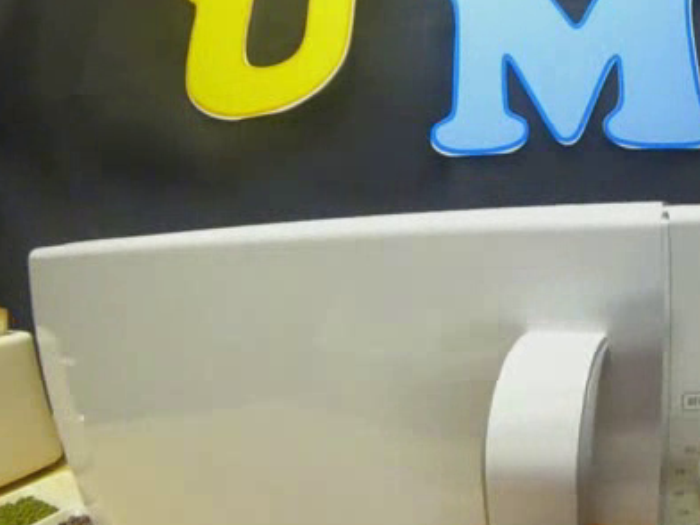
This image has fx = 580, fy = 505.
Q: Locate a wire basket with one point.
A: No wire basket in view
